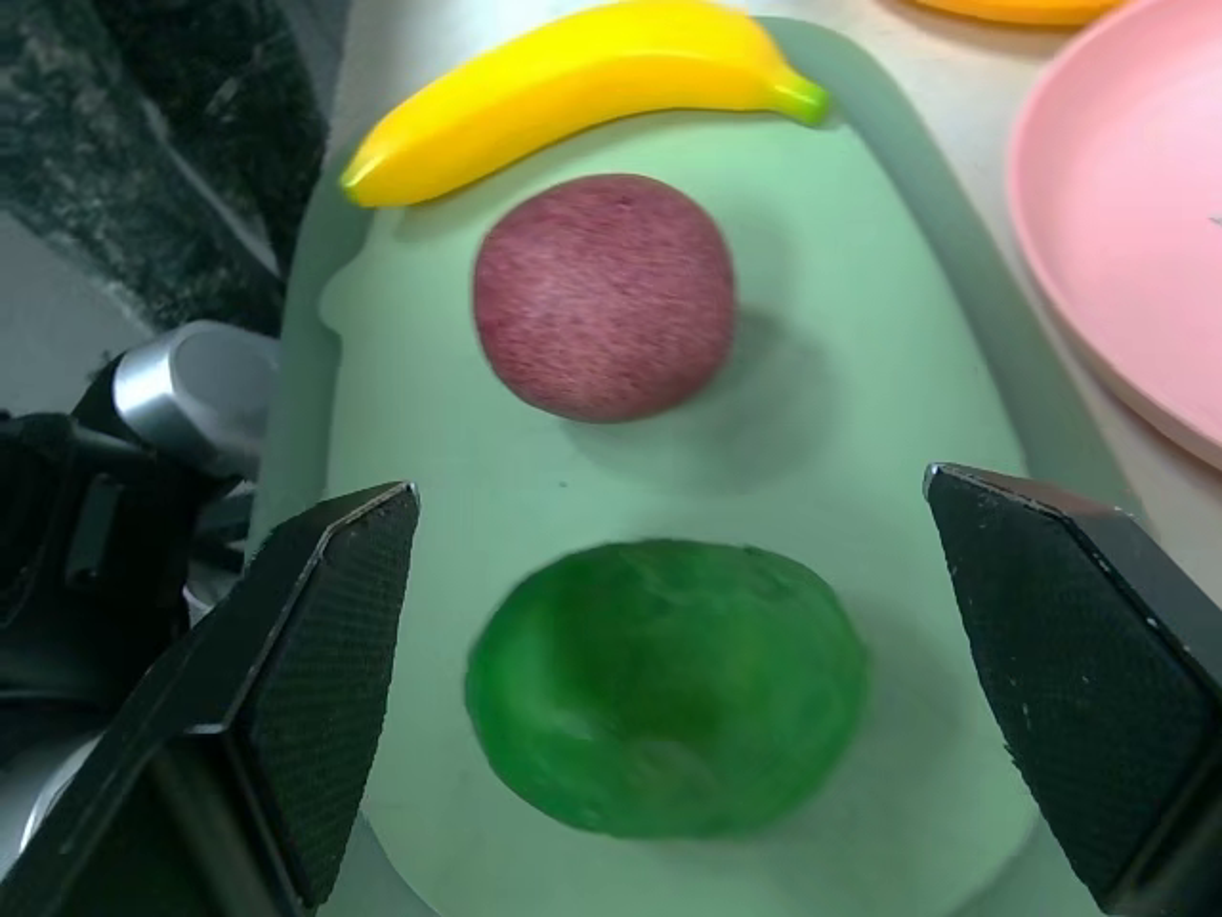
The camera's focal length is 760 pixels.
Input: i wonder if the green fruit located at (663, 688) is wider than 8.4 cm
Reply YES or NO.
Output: NO
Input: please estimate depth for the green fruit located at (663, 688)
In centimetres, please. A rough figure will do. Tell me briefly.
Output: Approximately 12 cm.
